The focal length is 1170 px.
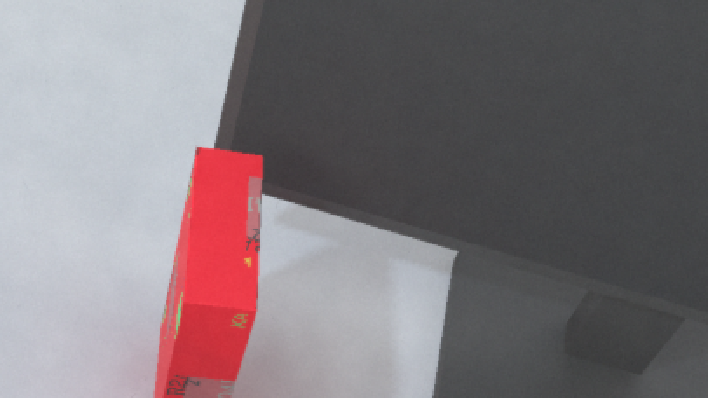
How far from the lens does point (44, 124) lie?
80.2 cm

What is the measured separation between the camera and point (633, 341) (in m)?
0.747

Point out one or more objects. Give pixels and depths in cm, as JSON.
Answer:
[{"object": "box", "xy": [206, 309], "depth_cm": 54.0}]

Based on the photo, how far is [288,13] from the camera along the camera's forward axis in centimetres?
58.9

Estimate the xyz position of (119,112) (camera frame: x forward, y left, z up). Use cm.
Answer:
(82.5, 16.2, 5.9)

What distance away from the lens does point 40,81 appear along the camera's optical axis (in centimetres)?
82.7

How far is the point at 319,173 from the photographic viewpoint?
66.8 cm

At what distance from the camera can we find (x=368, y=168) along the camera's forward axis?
0.658 metres

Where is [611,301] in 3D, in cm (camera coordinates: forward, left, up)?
(72.2, -16.1, -6.4)

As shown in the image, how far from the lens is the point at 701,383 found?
2.559 ft

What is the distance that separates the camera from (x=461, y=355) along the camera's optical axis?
74.8cm
